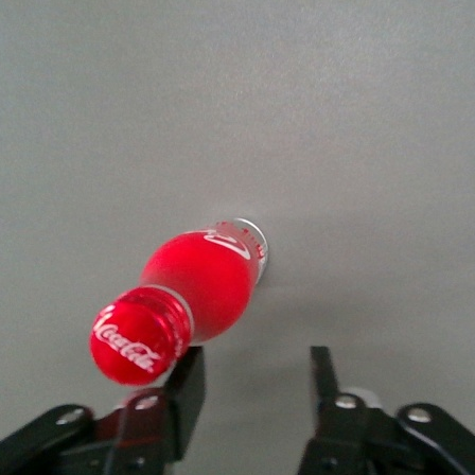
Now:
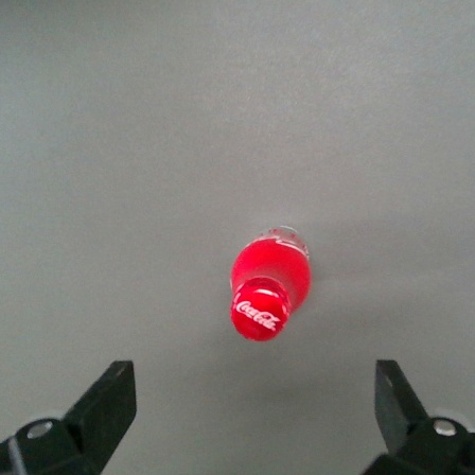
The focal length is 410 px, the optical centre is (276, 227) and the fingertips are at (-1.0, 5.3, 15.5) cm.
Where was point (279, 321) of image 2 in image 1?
[160, 359]
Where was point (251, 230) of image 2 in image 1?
[201, 222]
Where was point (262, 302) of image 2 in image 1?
[137, 329]
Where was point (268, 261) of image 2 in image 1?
[180, 265]
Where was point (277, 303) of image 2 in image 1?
[162, 332]
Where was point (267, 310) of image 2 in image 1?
[143, 341]
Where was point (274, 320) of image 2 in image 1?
[151, 357]
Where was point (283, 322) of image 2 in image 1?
[170, 359]
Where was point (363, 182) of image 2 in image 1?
[341, 175]
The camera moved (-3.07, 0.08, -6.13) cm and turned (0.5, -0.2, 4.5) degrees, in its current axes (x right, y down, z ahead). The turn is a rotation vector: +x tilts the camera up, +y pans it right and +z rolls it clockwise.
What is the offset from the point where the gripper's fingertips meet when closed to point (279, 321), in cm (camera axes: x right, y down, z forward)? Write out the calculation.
Match in image 1: (160, 359)
Lens distortion: small
Without the rotation = (160, 359) rotated by (-0.5, 0.2, -4.5) degrees = (172, 371)
Parallax in x = 172 - 279 = -107 px
Pixels from centre = 172 - 276 = -104 px
Depth = (focal length * move right - pixels from centre * move ahead) / parallax = (410 * (-3.07) - (-104) * (-6.13)) / (-107) = (-1258.7 - 637.52) / (-107) = -1896.22 / (-107) = 17.7 cm
Right of the camera = (x - centre x) * depth / focal length = (279 - 276) * 17.7 / 410 = 0.1 cm
Down from the camera = (y - centre y) * depth / focal length = (321 - 227) * 17.7 / 410 = 4.1 cm
Offset = (right, down, depth) - fingertips = (0.1, 4.1, 17.7) - (-1.0, 5.3, 15.5) = (1.1, -1.2, 2.2) cm
Between the fingers? no
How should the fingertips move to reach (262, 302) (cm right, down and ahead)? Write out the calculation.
Match in image 1: (137, 329)
Lens distortion: small
Without the rotation = (137, 329) rotated by (-0.5, 0.2, -4.5) degrees = (147, 343)
Parallax in x = 147 - 262 = -115 px
Pixels from centre = 147 - 276 = -129 px
Depth = (focal length * move right - pixels from centre * move ahead) / parallax = (410 * (-3.07) - (-129) * (-6.13)) / (-115) = (-1258.7 - 790.77) / (-115) = -2049.47 / (-115) = 17.8 cm
Right of the camera = (x - centre x) * depth / focal length = (262 - 276) * 17.8 / 410 = -0.6 cm
Down from the camera = (y - centre y) * depth / focal length = (302 - 227) * 17.8 / 410 = 3.3 cm
Offset = (right, down, depth) - fingertips = (-0.6, 3.3, 17.8) - (-1.0, 5.3, 15.5) = (0.4, -2.0, 2.3) cm
Between the fingers? no
